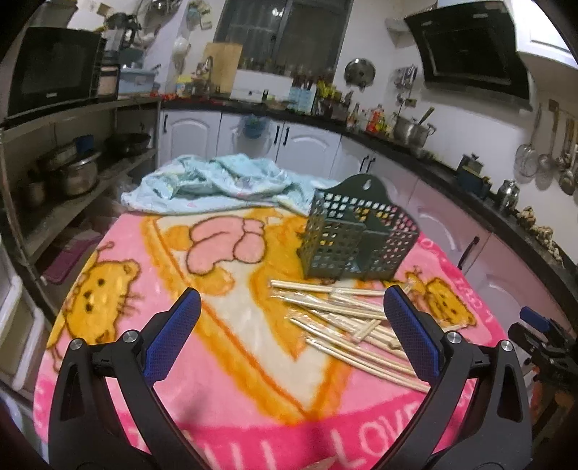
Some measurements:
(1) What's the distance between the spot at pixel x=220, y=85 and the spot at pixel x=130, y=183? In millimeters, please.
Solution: about 1157mm
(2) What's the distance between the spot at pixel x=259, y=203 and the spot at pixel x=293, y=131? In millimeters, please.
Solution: about 1057mm
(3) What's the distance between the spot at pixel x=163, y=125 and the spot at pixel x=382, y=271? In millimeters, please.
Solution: about 1489mm
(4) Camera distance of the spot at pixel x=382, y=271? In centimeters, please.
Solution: about 36.3cm
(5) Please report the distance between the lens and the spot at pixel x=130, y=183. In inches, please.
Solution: about 36.8in
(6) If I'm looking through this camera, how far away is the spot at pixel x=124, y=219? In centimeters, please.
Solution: about 34.6cm
